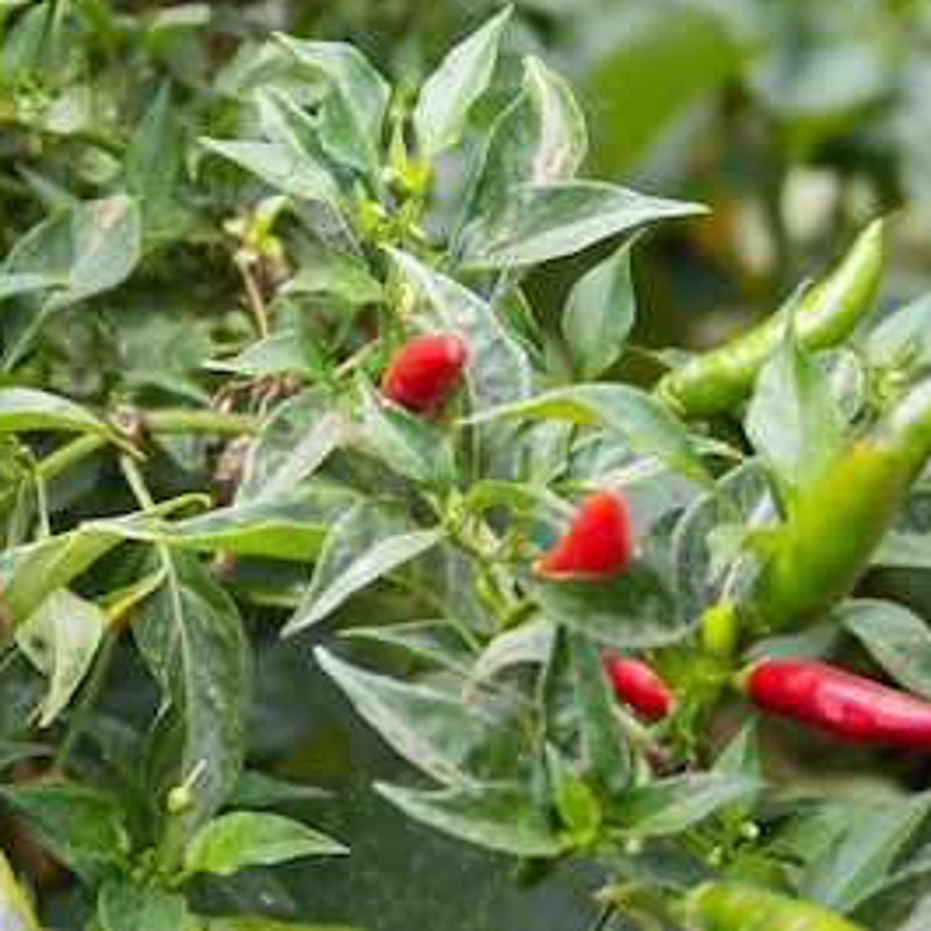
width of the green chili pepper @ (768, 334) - 1cm
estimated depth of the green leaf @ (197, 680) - 69cm
